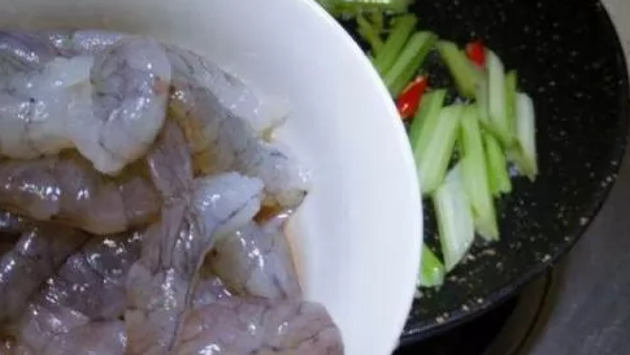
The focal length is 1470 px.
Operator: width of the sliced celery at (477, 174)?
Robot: roughly 1.0 centimeters
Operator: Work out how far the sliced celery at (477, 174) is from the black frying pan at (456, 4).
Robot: ~10.2 centimeters
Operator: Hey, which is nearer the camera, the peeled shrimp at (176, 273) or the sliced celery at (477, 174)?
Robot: The peeled shrimp sits closer.
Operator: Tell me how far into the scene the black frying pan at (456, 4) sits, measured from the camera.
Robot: Close to 70.7 centimeters.
